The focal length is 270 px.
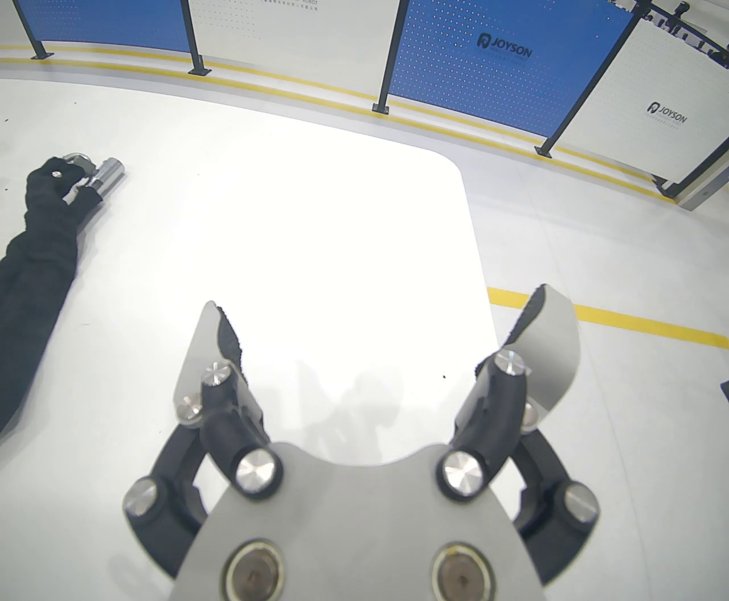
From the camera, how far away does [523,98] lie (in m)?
1.977

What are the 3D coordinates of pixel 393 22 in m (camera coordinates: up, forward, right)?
(1.821, 1.767, 0.197)

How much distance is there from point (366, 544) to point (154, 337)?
0.731 feet

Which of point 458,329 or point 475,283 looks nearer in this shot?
point 458,329

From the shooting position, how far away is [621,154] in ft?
6.993

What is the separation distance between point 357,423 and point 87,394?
0.187 meters

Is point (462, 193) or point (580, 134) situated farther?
point (580, 134)

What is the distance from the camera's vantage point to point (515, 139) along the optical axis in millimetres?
2266

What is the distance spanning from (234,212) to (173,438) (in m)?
0.252

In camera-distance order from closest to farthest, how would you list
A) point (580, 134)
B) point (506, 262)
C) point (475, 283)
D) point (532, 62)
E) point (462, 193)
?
1. point (475, 283)
2. point (462, 193)
3. point (506, 262)
4. point (532, 62)
5. point (580, 134)

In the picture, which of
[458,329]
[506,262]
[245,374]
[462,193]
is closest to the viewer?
[245,374]

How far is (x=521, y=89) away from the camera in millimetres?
1935

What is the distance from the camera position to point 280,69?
6.893 feet

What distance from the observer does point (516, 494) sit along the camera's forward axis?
0.178 metres

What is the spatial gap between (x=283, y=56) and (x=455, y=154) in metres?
1.529

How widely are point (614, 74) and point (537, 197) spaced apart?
1.024 metres

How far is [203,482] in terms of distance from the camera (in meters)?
0.157

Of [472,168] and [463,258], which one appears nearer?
[463,258]

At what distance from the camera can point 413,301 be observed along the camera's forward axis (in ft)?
0.846

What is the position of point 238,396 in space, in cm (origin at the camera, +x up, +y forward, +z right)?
(-3.2, 8.0, -3.8)

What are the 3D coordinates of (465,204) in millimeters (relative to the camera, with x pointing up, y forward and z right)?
(110, 353, 131)

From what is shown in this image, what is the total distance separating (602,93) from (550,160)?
1.773 feet

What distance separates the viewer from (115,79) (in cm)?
185.0
